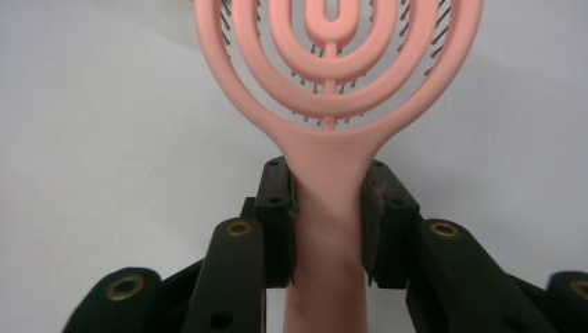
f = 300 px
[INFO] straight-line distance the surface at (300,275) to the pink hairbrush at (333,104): 5cm
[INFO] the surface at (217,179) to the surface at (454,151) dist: 14cm
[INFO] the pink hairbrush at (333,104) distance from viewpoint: 7cm
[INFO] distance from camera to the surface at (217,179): 18cm
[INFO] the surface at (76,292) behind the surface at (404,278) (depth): 8cm
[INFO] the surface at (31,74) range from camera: 24cm
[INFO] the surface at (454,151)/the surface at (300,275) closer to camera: the surface at (300,275)
